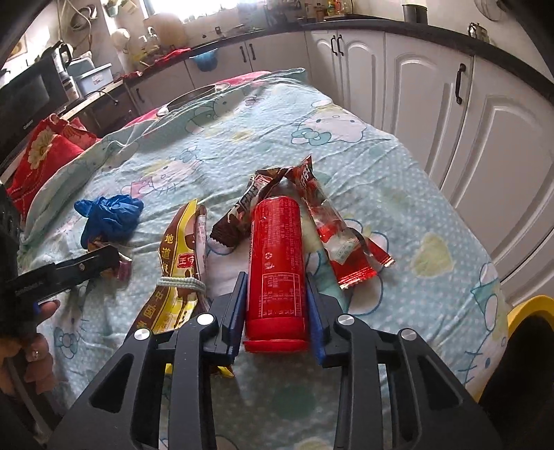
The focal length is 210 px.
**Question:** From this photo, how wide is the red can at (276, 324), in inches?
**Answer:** Around 1.1 inches, I'd say.

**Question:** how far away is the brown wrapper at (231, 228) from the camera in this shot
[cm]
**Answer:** Around 14.8 centimetres.

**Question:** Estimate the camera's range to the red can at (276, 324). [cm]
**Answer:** The camera is 8.8 centimetres from the red can at (276, 324).

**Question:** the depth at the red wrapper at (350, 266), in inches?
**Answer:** About 4.5 inches.

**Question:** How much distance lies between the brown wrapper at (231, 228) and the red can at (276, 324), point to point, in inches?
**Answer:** My estimate is 3.1 inches.

